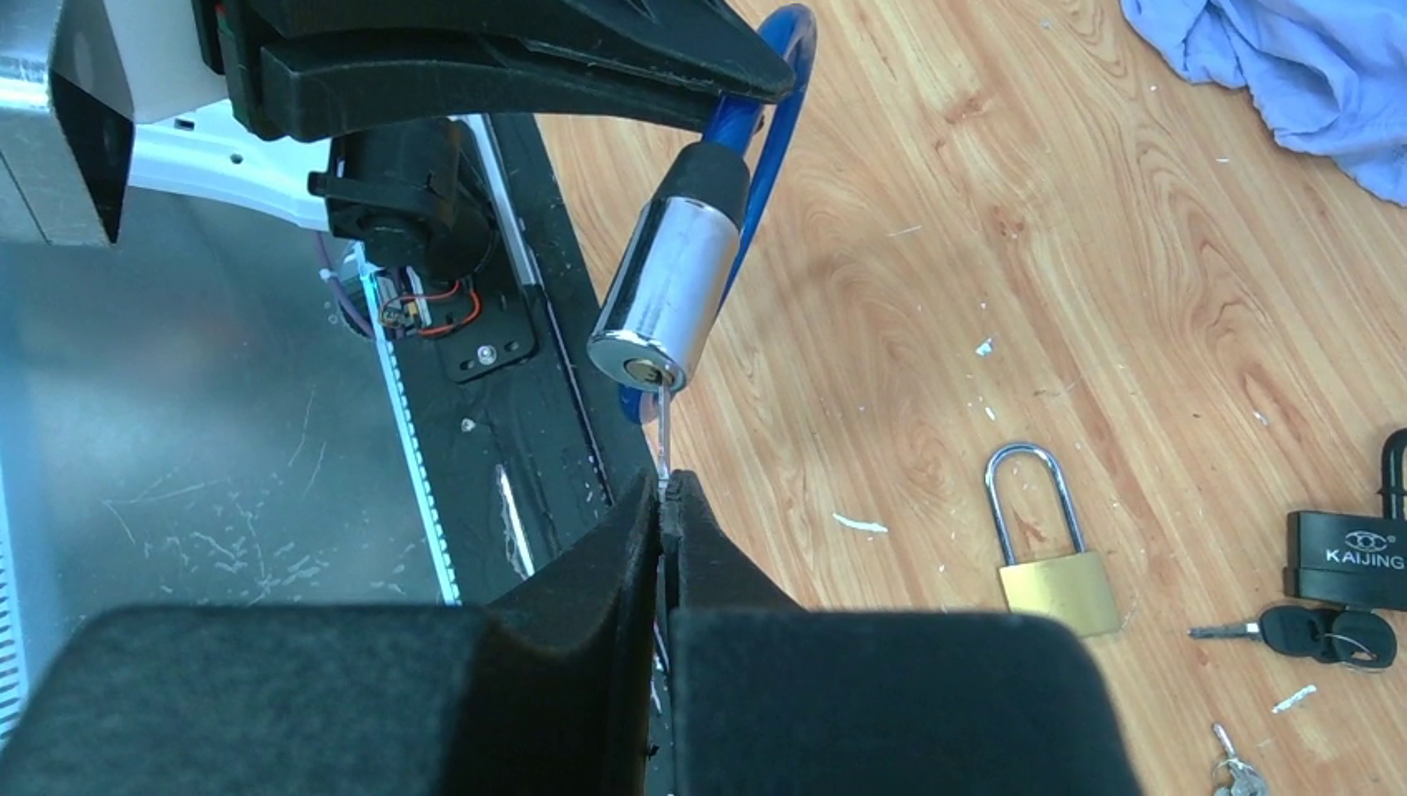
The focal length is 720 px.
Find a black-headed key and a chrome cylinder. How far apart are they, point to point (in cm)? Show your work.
Black-headed key: at (1361, 630), depth ≈ 37.3 cm
Chrome cylinder: at (671, 277), depth ≈ 15.5 cm
Difference across the image ≈ 38.6 cm
Depth difference = 37.3 − 15.5 = 21.8 cm
Distance = √(difference across the image² + depth difference²) = √(38.6² + 21.8²) = 44.3 cm
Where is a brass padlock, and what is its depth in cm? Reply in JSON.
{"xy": [1057, 587], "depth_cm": 40.8}
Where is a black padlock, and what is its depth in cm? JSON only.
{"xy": [1346, 571], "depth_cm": 37.5}
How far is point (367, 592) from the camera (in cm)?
49.1
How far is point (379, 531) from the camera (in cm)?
50.0
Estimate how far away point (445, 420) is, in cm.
50.6
